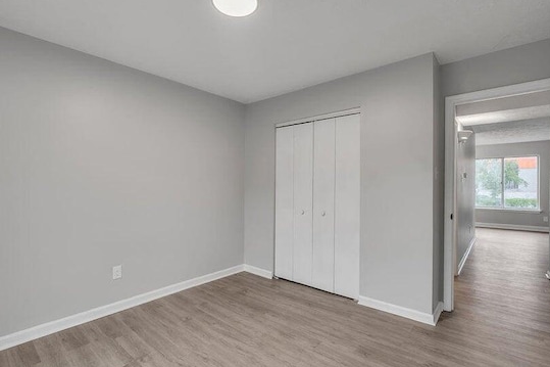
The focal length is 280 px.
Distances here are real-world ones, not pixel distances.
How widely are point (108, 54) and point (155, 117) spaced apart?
72cm

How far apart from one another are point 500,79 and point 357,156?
4.70ft

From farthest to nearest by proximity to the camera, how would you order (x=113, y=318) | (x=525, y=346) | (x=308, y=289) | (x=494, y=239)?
1. (x=494, y=239)
2. (x=308, y=289)
3. (x=113, y=318)
4. (x=525, y=346)

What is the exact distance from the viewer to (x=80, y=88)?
100 inches

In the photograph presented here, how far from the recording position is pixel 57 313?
2443 mm

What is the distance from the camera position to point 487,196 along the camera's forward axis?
8578mm

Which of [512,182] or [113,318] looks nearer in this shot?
[113,318]

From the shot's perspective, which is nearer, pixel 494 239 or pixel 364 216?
pixel 364 216

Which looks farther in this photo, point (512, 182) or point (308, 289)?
point (512, 182)

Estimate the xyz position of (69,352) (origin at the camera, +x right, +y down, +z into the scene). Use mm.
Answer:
(-1561, 1280, 2144)

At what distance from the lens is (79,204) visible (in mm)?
2554

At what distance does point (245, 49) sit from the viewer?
2493 millimetres

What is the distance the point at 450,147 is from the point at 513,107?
1894mm

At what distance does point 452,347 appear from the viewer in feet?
7.19

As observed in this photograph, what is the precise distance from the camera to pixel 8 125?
219 cm

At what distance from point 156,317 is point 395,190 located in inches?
104

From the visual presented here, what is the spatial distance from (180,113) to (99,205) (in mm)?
1351

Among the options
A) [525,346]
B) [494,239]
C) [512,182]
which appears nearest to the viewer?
[525,346]

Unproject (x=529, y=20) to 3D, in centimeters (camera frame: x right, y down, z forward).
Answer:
(190, -121, 202)

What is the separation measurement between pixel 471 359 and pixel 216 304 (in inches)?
89.4

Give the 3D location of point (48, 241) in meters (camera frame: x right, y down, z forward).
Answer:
(-1.93, 0.49, 2.39)

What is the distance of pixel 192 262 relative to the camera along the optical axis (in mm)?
3471

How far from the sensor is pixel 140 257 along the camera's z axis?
2.99 m
